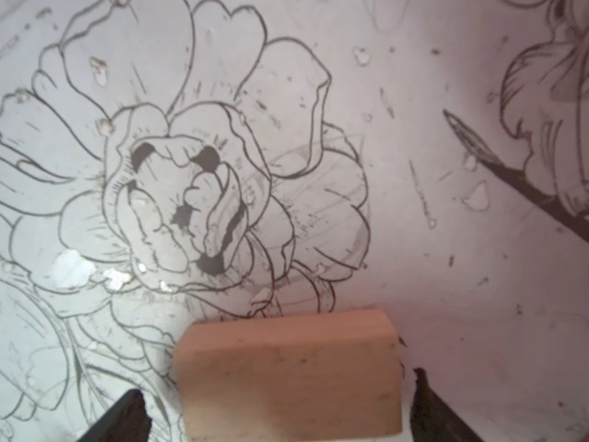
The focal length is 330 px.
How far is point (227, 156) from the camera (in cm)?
9.2
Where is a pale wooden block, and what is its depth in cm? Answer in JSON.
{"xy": [286, 378], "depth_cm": 8.8}
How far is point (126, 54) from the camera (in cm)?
8.9
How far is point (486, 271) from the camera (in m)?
0.094
